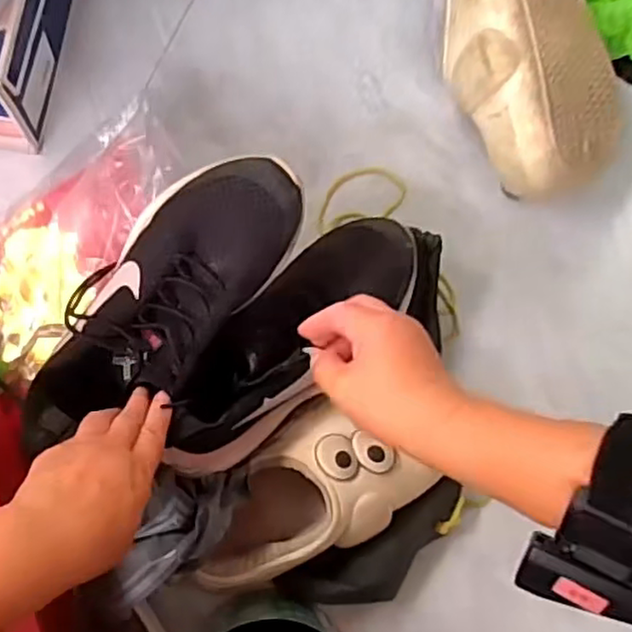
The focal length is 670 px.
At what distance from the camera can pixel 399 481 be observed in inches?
21.63

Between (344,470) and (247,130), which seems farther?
(247,130)

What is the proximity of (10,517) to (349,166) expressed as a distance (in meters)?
0.49

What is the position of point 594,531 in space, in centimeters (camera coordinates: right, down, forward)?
(13.0, 10.7, 35.2)

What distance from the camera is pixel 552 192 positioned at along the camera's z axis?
639 mm

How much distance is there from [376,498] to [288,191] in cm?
24.7

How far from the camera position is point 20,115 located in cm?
60.4

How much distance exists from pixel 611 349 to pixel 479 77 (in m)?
0.27

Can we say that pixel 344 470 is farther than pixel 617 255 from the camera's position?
No

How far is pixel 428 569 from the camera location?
23.56 inches

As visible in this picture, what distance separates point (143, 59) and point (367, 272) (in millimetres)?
351

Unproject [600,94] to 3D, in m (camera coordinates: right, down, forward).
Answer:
(0.227, -0.181, 0.649)

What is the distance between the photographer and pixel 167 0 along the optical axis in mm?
714

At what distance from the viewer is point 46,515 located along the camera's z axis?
0.33 metres

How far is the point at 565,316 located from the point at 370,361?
31.4cm

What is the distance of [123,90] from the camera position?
68.8cm

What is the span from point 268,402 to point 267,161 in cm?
17.4

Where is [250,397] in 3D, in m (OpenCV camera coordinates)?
(-0.052, 0.061, 0.488)

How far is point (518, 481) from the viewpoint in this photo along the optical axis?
1.227 ft

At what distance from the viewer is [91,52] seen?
2.267ft
